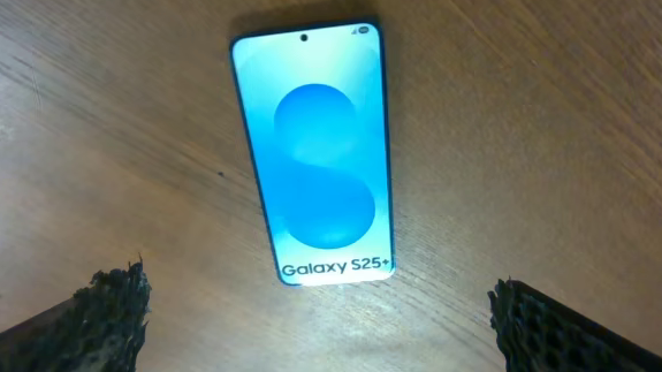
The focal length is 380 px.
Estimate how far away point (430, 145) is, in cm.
21.6
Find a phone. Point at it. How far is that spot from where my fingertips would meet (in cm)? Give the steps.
Where the fingertips would meet: pixel (324, 298), depth: about 9.5 cm
Phone: pixel (310, 68), depth: about 18.8 cm
Ahead = object depth - fingertip depth = 18.8 - 9.5 = 9.3 cm
Right of the fingertips: about -0.8 cm
Down from the fingertips: about -8.2 cm
Distance = sqrt(ahead^2 + right^2 + down^2) = sqrt(9.3^2 + (-0.8)^2 + (-8.2)^2) = 12.4 cm
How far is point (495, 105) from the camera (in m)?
0.21
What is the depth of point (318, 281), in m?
0.24
